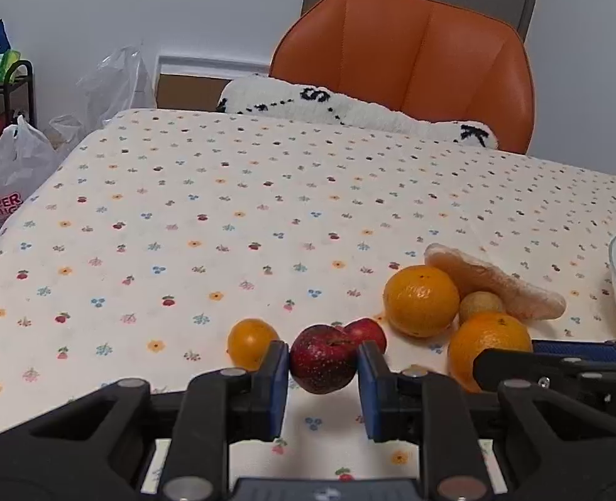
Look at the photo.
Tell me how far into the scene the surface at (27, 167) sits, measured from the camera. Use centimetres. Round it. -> 120 cm
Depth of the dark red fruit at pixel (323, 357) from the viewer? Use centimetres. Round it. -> 15 cm
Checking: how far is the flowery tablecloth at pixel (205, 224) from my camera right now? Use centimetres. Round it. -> 30 cm
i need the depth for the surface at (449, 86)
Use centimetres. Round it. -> 79 cm
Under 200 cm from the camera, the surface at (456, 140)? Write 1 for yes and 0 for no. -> 1
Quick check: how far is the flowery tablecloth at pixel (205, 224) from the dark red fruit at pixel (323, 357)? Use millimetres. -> 177 mm
